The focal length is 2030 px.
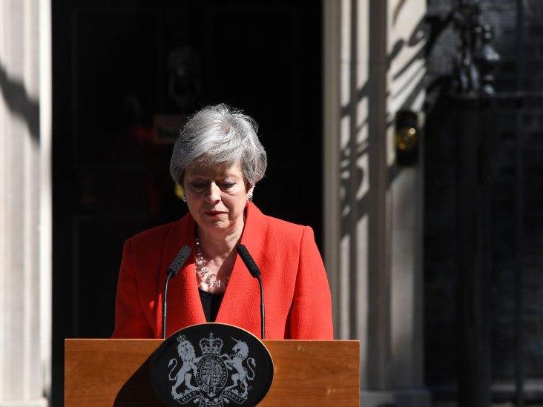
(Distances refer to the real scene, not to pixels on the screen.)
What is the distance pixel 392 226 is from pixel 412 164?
1.29 feet

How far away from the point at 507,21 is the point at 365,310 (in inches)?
80.2

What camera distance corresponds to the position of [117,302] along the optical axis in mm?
6114

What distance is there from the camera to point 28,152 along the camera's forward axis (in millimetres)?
11993

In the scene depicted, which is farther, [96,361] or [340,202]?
[340,202]

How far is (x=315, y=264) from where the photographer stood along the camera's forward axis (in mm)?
6210

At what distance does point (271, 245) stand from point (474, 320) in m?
5.91

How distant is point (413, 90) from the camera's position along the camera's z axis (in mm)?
12274

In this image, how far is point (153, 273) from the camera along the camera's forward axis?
6.03m

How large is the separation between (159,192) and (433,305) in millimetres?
2141

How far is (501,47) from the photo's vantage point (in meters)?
12.6

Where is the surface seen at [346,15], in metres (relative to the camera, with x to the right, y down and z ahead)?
(0.45, -1.14, 12.26)

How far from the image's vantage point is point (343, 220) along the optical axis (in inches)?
485

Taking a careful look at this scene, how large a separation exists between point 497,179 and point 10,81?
3.08 meters

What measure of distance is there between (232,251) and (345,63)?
243 inches

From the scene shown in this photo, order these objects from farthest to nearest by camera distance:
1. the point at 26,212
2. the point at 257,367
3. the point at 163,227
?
the point at 26,212
the point at 163,227
the point at 257,367

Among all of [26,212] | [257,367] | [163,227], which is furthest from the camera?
[26,212]

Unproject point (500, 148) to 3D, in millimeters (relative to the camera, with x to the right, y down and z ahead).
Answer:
(1428, -343, 12667)

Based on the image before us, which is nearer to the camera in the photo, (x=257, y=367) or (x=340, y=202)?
(x=257, y=367)

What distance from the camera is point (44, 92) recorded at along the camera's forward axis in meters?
12.4

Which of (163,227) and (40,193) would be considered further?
(40,193)

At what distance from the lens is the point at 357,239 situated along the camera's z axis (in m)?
12.3

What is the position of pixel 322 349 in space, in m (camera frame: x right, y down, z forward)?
(0.12, 0.35, 4.83)
